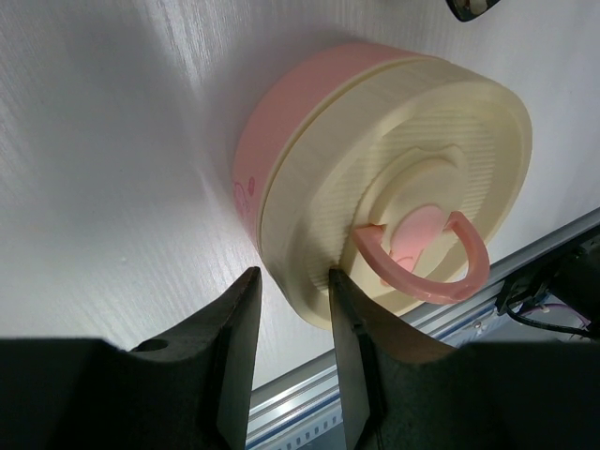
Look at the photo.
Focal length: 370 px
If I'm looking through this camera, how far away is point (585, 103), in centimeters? about 28.0 cm
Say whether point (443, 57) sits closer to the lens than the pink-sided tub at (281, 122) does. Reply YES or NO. NO
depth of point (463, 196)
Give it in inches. about 5.8 in
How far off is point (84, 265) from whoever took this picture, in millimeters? about 157 mm
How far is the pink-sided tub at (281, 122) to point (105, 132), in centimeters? about 6.4 cm
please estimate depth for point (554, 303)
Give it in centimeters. about 46.9 cm
